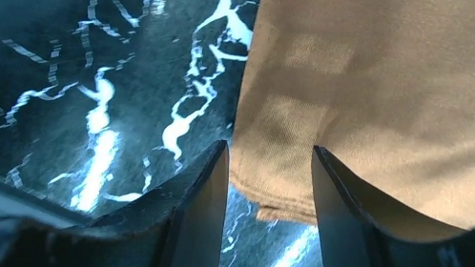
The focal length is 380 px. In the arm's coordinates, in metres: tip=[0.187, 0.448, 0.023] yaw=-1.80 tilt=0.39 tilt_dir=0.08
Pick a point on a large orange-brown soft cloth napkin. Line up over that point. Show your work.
Large orange-brown soft cloth napkin: at (412, 51)
Where the gripper would land: (268, 145)
Error right in the picture ≈ 0.051 m
Error up in the picture ≈ 0.043 m
Picture right, in the arm's axes = (cos(yaw), sin(yaw)) = (cos(-1.80), sin(-1.80)) = (-0.227, -0.974)
Picture up, in the arm's axes = (-sin(yaw), cos(yaw)) = (0.974, -0.227)
Move = error right * picture right + error up * picture up = 0.051 * (-0.227, -0.974) + 0.043 * (0.974, -0.227) = (0.030, -0.059) m
Goal = tip + move = (0.187, 0.448) + (0.030, -0.059) = (0.217, 0.389) m
Length of the move = sqrt(0.030^2 + (-0.059)^2) = 0.066 m
Already lined up (within 0.02 m)? 0.066 >= 0.02, so no
